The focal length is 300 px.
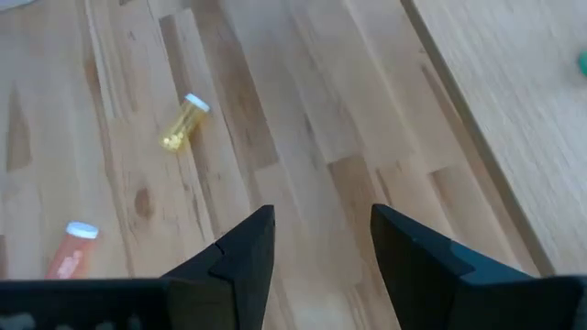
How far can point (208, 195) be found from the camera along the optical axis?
31.0 cm

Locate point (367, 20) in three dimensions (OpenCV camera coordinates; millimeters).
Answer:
(78, -167, 342)

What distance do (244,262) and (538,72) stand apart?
186 millimetres

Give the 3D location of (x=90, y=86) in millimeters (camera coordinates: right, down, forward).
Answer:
(-250, -93, 351)

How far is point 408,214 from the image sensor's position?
0.955 feet

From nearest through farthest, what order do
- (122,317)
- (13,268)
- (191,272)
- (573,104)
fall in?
1. (122,317)
2. (191,272)
3. (573,104)
4. (13,268)

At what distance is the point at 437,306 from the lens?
6.5cm

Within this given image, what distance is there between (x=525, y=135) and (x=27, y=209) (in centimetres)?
45.4

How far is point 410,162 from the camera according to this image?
30.2 centimetres

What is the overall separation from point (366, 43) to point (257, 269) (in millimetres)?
319

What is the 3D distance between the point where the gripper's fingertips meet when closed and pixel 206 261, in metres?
0.054

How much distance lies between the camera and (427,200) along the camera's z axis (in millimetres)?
293

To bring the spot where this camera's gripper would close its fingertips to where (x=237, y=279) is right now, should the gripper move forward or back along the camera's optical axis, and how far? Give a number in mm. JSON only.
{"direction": "back", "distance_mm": 49}

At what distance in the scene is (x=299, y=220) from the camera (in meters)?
0.298

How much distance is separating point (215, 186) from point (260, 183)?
47 millimetres

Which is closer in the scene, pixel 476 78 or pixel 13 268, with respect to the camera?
pixel 476 78

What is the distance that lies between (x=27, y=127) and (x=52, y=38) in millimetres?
119

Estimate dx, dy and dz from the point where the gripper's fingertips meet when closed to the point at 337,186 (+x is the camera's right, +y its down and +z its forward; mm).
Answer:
(28, 4, 193)

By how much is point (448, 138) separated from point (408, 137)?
40 millimetres

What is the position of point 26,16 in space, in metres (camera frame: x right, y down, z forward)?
(-0.356, -0.193, 0.383)

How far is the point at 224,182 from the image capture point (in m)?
0.312

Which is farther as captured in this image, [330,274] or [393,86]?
[393,86]

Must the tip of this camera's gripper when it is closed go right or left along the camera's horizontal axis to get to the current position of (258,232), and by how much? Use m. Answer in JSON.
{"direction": "left", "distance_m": 0.022}

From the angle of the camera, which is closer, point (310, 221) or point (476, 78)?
point (476, 78)

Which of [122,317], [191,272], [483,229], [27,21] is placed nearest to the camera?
[122,317]

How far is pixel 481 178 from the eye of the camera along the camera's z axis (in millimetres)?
294

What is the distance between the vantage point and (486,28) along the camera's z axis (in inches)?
6.65
